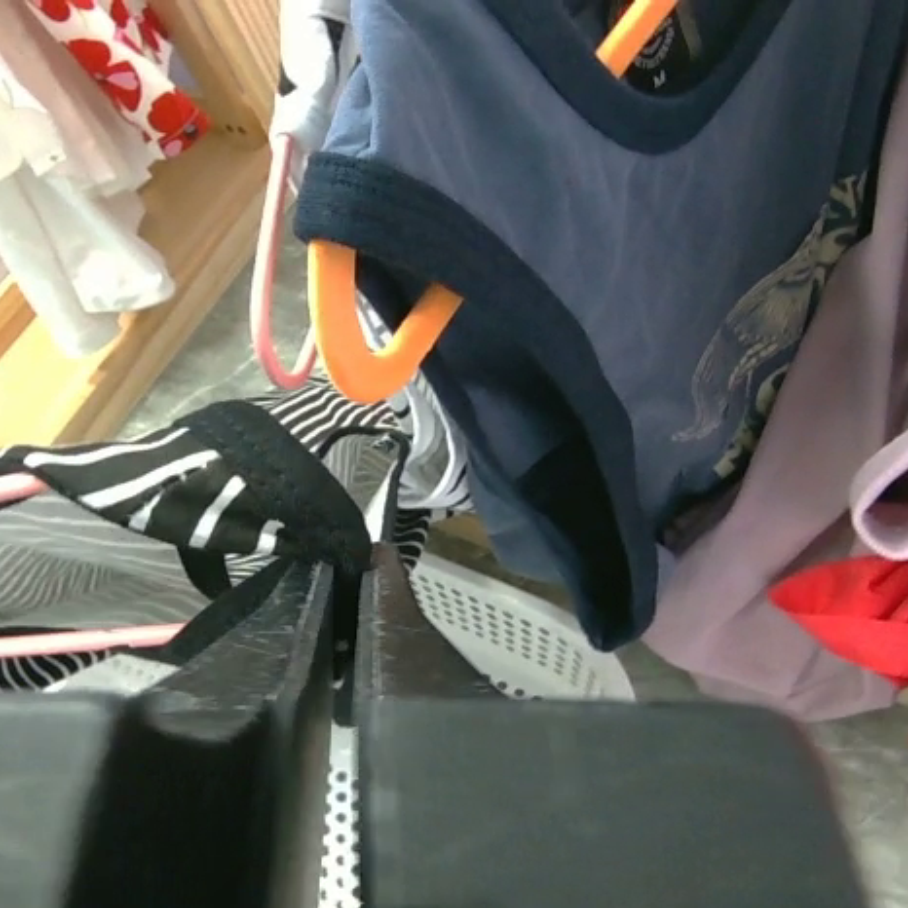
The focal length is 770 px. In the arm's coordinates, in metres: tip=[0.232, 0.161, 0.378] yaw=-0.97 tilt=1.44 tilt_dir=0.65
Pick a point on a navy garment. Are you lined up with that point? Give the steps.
Navy garment: pixel (638, 244)
Where the gripper would land if it went straight down: (349, 558)
Error right in the image: about 0.071 m
Error up in the image: about 0.128 m
Image right, in the arm's axes = (cos(yaw), sin(yaw)) = (cos(-0.97), sin(-0.97)) = (0.565, -0.825)
Image up, in the arm's axes = (-sin(yaw), cos(yaw)) = (0.825, 0.565)
Move = error right * image right + error up * image up = 0.071 * (0.565, -0.825) + 0.128 * (0.825, 0.565) = (0.146, 0.014) m
New position = tip + move = (0.232, 0.161) + (0.146, 0.014) = (0.378, 0.175) m
Length of the move = sqrt(0.146^2 + 0.014^2) = 0.147 m
Lined up (within 0.02 m)? 0.147 >= 0.02, so no
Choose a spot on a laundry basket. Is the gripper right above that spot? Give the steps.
Laundry basket: pixel (515, 638)
Where the gripper would land if it went straight down: (349, 558)
Error right in the image: about -0.026 m (measured in the arm's xy plane; from this camera angle, the point appears right of the landing spot)
Error up in the image: about 0.094 m (measured in the arm's xy plane; from this camera angle, the point appears below the landing spot)
Image right, in the arm's axes = (cos(yaw), sin(yaw)) = (cos(-0.97), sin(-0.97)) = (0.565, -0.825)
Image up, in the arm's axes = (-sin(yaw), cos(yaw)) = (0.825, 0.565)
Move = error right * image right + error up * image up = -0.026 * (0.565, -0.825) + 0.094 * (0.825, 0.565) = (0.063, 0.075) m
New position = tip + move = (0.232, 0.161) + (0.063, 0.075) = (0.295, 0.236) m
Length of the move = sqrt(0.063^2 + 0.075^2) = 0.098 m
Lined up (within 0.02 m)? 0.098 >= 0.02, so no
